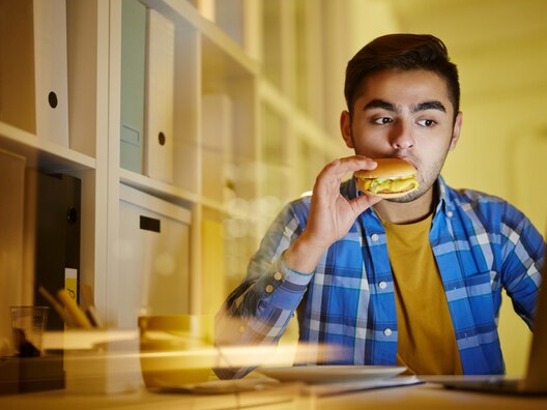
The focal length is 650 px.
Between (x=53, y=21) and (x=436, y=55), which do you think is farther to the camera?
(x=436, y=55)

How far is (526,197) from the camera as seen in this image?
3.58 m

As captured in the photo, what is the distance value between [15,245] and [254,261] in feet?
1.74

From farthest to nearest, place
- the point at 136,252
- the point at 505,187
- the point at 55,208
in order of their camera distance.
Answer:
the point at 505,187, the point at 136,252, the point at 55,208

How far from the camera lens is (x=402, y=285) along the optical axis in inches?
58.6

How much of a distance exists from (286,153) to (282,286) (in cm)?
127

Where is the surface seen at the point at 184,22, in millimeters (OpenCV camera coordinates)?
(-231, -477, 1687)

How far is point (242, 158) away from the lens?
206 centimetres

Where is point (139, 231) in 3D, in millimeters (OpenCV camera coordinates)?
(-311, 61, 1499)

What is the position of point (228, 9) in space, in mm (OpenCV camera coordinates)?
(-152, -659, 2186)

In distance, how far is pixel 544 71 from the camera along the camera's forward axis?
367cm

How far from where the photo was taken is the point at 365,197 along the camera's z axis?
54.4 inches

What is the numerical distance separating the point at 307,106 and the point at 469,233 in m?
1.56

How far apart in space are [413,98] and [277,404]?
3.42 ft

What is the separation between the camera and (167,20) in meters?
1.59

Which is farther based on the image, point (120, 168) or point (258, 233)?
point (258, 233)

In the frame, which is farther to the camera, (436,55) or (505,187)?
(505,187)

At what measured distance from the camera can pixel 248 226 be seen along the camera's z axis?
7.33 ft

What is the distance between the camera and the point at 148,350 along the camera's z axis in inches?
31.9

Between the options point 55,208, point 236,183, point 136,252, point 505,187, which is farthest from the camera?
point 505,187

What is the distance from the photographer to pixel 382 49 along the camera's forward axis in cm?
160

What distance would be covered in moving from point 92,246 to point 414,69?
87 cm

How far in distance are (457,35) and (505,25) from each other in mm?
257
